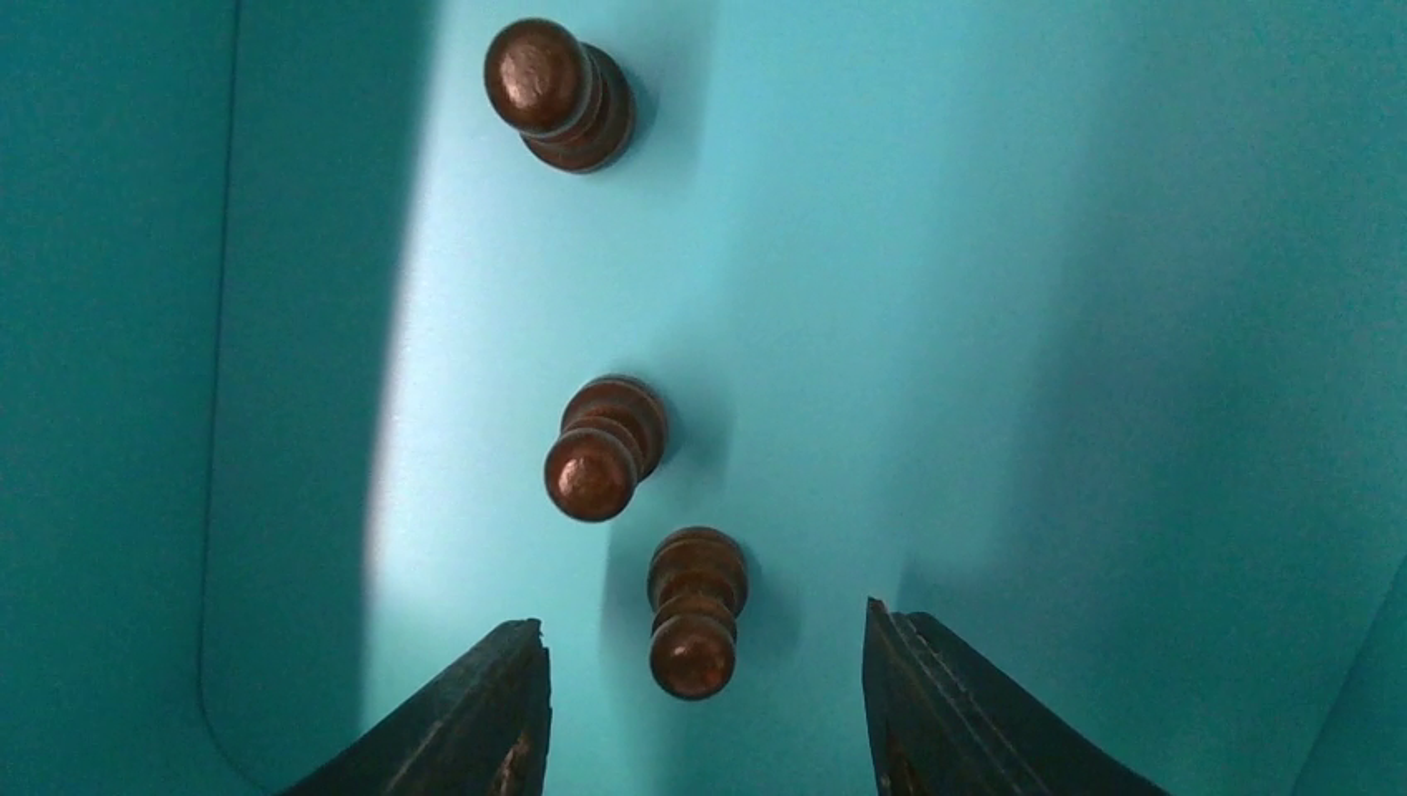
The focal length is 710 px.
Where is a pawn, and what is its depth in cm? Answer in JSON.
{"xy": [696, 584], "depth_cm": 10.0}
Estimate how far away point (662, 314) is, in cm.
10.3
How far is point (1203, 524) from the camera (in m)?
0.108
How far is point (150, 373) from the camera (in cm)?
9.5
